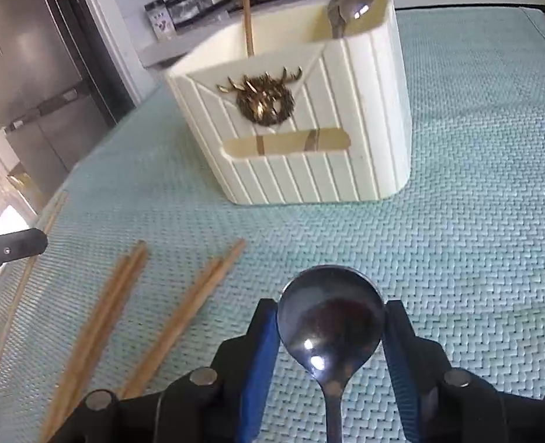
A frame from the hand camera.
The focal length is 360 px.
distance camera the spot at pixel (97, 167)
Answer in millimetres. 505 millimetres.
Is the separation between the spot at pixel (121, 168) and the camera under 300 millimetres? Nope.
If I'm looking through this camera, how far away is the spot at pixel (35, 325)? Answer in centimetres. 30.0 centimetres.
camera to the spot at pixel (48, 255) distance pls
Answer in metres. 0.384 metres.
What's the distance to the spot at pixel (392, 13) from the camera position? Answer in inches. 8.1 inches.
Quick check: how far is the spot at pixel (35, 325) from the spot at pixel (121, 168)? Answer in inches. 9.6 inches.
